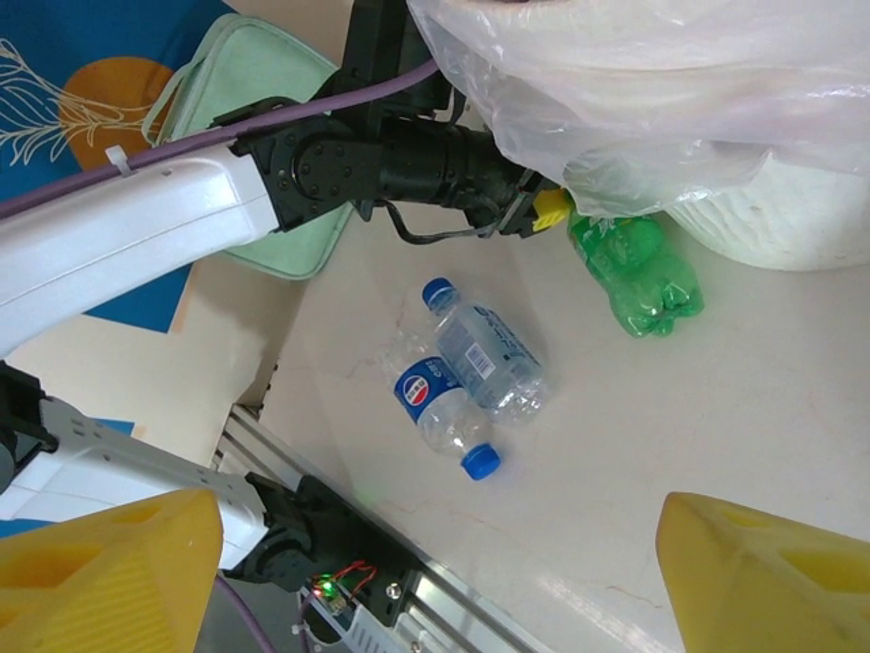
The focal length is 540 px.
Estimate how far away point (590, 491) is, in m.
0.413
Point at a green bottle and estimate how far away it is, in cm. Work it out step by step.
Location: (650, 286)
Opposite edges: (601, 284), (668, 245)
Span in pixels = sqrt((668 - 601)^2 + (284 - 245)^2) = 78 px
Real span ≈ 5.4 cm
Depth = focal length * real span / span in pixels = 540 * 5.4 / 78 = 37.4 cm
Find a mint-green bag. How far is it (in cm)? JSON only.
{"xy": [246, 61], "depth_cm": 55.8}
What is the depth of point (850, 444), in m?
0.319
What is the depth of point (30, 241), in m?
0.255
